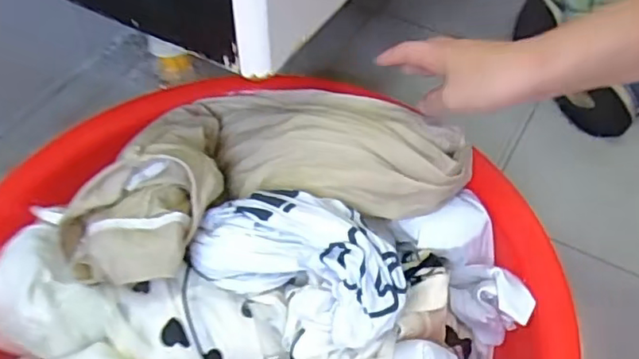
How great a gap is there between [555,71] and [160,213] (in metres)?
0.30

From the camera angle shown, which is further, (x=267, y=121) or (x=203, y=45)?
(x=267, y=121)

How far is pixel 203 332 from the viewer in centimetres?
44.4

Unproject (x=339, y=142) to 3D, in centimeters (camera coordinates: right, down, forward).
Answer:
(1.7, -3.1, 50.7)

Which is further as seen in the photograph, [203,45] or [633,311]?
[633,311]

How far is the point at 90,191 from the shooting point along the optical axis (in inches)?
18.17

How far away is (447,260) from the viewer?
51.3 cm

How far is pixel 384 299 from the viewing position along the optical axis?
43.8cm

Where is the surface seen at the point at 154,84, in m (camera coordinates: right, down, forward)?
(-0.245, -0.141, 0.886)

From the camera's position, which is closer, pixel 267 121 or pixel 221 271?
pixel 221 271

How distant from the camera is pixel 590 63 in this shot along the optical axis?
0.39m

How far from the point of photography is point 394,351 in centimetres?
45.4

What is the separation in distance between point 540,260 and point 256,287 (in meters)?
0.24

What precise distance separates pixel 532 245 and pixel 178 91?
0.38 meters

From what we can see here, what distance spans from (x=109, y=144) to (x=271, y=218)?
9.19 inches

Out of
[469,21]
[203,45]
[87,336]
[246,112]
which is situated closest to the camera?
[203,45]

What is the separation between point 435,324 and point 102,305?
267mm

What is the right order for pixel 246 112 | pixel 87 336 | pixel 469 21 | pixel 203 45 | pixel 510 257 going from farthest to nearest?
1. pixel 469 21
2. pixel 246 112
3. pixel 510 257
4. pixel 87 336
5. pixel 203 45

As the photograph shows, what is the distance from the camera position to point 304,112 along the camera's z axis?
54.1 cm

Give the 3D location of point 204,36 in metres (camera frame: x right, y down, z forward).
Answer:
(-0.081, -0.101, 0.423)

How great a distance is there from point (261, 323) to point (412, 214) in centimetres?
15.8

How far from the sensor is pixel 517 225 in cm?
52.7

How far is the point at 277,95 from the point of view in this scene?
0.60 meters
